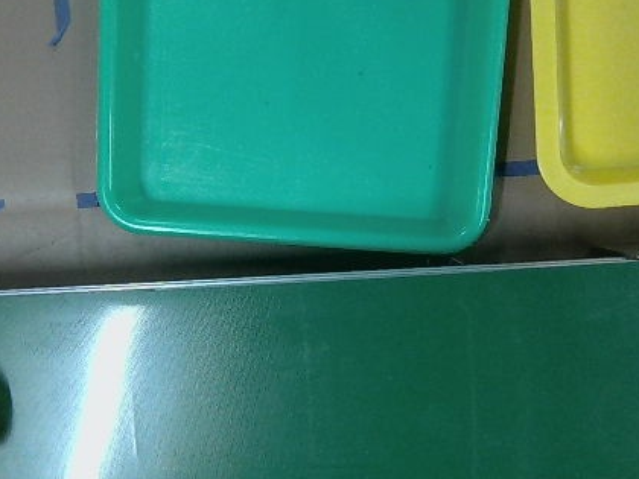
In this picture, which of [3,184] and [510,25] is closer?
[510,25]

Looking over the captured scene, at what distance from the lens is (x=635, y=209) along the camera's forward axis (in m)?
0.467

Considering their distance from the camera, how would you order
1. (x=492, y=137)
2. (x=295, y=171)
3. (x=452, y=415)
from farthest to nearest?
1. (x=295, y=171)
2. (x=492, y=137)
3. (x=452, y=415)

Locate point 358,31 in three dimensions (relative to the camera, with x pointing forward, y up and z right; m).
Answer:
(0.467, 0.136, 0.026)

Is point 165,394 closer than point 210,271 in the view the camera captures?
Yes

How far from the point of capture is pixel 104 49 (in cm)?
45.7

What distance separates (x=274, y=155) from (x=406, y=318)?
147 mm

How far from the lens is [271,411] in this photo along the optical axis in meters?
0.423

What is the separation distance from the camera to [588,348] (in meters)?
0.404

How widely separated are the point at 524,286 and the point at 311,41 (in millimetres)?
210

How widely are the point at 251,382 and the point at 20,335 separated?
0.144 m

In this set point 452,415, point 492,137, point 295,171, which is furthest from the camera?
point 295,171

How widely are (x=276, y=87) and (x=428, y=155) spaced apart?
0.111 metres

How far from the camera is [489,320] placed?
16.05 inches

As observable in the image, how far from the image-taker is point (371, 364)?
416 mm

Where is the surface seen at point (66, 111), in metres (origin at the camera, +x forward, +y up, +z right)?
(0.488, 0.086, -0.172)

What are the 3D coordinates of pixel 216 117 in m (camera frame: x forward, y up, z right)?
(0.479, 0.081, -0.069)

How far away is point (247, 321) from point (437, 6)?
0.237m

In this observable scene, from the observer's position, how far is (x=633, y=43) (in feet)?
1.489

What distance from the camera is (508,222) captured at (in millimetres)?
474

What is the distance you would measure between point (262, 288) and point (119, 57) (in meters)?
0.178

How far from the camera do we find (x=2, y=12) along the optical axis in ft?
1.590

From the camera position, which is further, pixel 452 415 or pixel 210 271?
pixel 210 271
